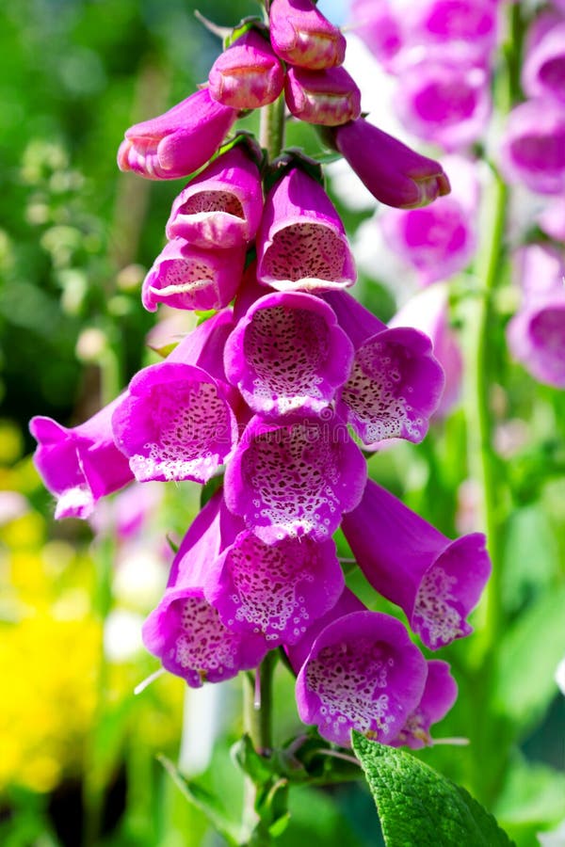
What would the drooping flower bell seen at [195, 615] measure tip to tip?
Answer:
Probably 47 millimeters.
Need depth of the drooping flower bell seen at [195, 615] from the camera.
Answer:
That's 347 millimeters.
gripper aperture needed for the drooping flower bell seen at [195, 615]?
Answer:
My estimate is 27 millimeters.
Looking at this photo, what's the depth of the green leaf seen at [251, 760]?
Answer:
Close to 356 millimeters.
For a two-finger grasp, how wide is the flower bud seen at [247, 73]?
Answer:
I'd say 16 millimeters.
How far is the green leaf seen at [251, 760] located from the drooping flower bell seen at [195, 615]?
Answer:
About 41 millimeters.
